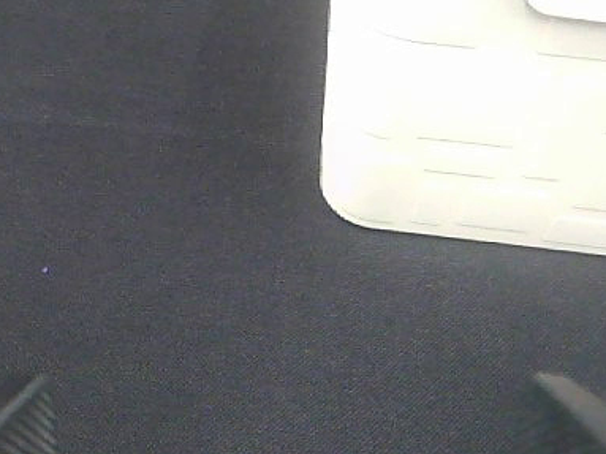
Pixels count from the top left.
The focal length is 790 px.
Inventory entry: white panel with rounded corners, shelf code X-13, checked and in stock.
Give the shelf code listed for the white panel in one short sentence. The shelf code listed for the white panel is X-13.
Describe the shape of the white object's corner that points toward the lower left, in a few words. Smoothly rounded
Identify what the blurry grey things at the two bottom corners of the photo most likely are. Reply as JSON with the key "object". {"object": "gripper fingers"}
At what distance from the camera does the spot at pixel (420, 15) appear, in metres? About 0.319 m.
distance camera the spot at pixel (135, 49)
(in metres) About 0.525 m.
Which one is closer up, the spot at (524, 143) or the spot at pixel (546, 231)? The spot at (524, 143).
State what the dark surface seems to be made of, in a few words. Woven fabric
